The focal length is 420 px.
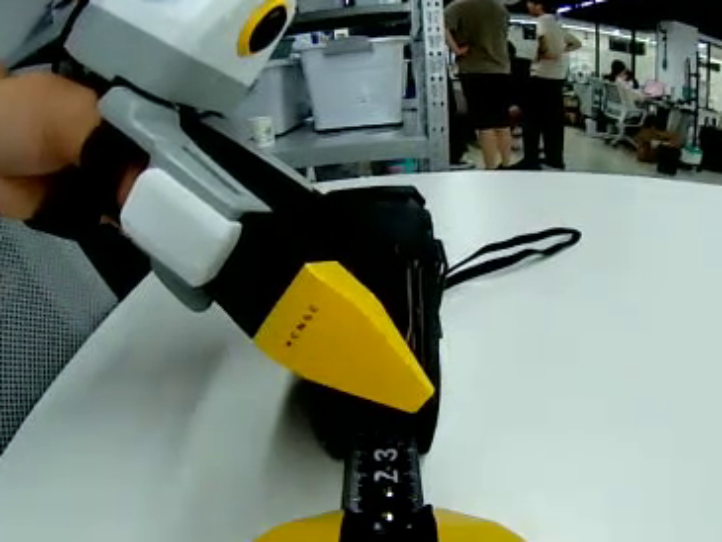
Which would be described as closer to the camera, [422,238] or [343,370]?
[343,370]

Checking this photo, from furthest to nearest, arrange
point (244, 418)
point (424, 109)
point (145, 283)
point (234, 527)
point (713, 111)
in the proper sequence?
1. point (713, 111)
2. point (424, 109)
3. point (145, 283)
4. point (244, 418)
5. point (234, 527)

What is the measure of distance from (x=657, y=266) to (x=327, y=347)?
263mm

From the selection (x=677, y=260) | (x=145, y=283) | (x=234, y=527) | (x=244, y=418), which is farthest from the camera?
(x=145, y=283)

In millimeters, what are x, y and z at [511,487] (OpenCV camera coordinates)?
(52, 75, 125)

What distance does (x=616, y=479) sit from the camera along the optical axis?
0.116 meters

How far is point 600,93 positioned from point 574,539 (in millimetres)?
5415

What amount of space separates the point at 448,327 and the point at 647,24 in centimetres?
681.4

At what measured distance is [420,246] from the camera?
14.5 centimetres

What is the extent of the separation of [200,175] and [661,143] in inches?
183.70

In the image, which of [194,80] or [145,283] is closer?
[194,80]

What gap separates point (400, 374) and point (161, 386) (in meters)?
0.140

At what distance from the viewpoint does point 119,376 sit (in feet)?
0.681

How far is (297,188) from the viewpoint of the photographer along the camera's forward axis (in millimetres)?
186

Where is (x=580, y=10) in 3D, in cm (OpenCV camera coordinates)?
(306.7, -394.1, 465.7)

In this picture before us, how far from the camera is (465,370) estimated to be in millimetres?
183

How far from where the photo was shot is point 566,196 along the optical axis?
398mm

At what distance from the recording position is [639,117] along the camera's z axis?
370.7 cm

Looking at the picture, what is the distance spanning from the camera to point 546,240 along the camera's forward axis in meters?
0.301

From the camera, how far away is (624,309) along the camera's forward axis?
20.9cm

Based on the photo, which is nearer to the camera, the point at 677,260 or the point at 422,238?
the point at 422,238

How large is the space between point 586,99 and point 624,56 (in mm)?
1368

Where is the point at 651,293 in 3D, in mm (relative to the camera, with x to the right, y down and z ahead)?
(185, 10, 221)
